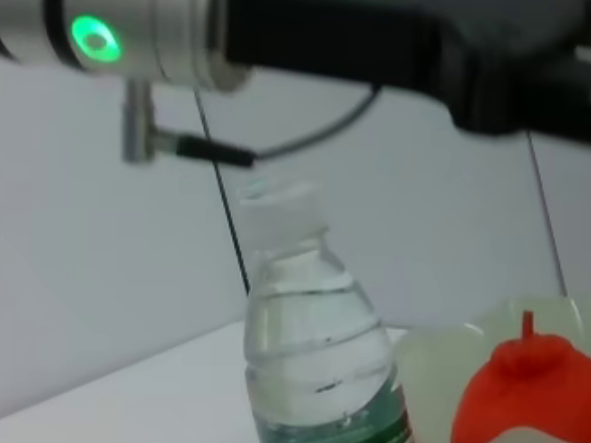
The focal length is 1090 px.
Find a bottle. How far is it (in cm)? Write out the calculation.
Location: (325, 395)
Edges: (251, 398), (393, 364)
Span in the image = sqrt((393 - 251)^2 + (398 - 364)^2) = 146 px
Actual span: about 5.6 cm
Depth = focal length * actual span / span in the image = 1090 * 5.6 / 146 = 41.8 cm
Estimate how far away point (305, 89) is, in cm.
86.6
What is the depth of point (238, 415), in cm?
74.4
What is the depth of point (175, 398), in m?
0.817
